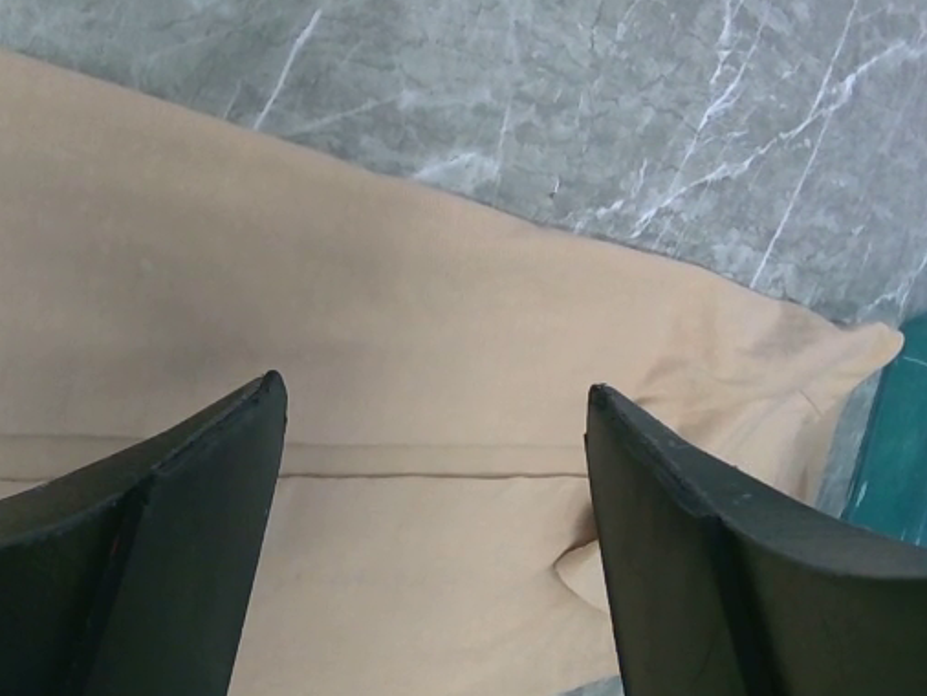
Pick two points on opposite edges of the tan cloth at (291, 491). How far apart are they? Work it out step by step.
Real size: about 18.2 cm
Edge pixels: (234, 674), (389, 180)
Size in pixels = sqrt((389 - 234)^2 + (674 - 180)^2) = 518 px
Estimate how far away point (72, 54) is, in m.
0.184
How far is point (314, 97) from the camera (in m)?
0.227
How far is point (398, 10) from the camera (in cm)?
23.9
